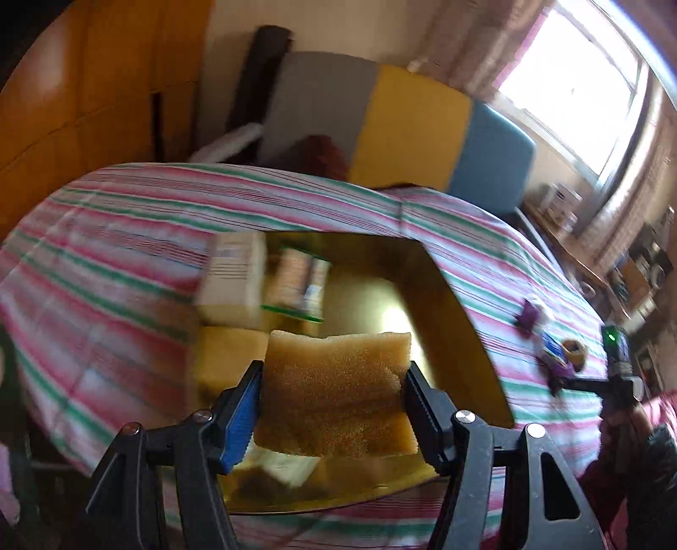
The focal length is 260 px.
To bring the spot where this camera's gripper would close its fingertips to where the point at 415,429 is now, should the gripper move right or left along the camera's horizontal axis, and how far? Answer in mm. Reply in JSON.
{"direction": "right", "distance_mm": 30}

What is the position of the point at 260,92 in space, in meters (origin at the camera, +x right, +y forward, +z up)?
(-0.289, 0.766, 0.799)

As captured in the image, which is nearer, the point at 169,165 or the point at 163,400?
the point at 163,400

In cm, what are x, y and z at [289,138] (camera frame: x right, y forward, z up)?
(-16.7, 84.9, 59.0)

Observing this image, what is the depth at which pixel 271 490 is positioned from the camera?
0.526 ft

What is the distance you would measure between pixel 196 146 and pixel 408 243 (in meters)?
1.32

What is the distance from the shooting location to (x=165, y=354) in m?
0.21

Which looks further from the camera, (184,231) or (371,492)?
(184,231)

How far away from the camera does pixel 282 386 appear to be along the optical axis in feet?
0.32

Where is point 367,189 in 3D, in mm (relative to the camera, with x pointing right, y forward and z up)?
(71, 505, 217)

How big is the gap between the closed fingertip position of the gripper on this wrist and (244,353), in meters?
0.10

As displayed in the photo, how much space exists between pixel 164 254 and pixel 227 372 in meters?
0.22

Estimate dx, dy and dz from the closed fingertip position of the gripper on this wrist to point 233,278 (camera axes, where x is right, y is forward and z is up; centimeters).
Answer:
(-9.1, 9.4, 5.0)

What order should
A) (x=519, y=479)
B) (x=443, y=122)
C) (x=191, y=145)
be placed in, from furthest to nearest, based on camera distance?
(x=191, y=145) → (x=443, y=122) → (x=519, y=479)

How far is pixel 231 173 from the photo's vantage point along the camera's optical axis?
0.46 m

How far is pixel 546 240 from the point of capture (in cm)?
86.6

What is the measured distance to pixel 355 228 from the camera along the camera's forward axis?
1.361 feet

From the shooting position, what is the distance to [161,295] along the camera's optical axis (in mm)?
256

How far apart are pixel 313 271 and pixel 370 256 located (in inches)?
3.88

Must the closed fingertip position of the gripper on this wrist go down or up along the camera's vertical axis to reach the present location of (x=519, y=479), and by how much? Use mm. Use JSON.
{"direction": "down", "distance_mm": 20}

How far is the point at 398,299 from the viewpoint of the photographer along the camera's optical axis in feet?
1.08

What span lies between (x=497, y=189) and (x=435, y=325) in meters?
0.91

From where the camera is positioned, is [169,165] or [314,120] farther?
[314,120]

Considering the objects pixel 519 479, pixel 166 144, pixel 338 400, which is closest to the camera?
pixel 519 479

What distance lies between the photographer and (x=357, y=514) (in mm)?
156

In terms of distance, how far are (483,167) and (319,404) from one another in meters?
1.09

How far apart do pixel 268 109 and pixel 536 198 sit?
1454 mm
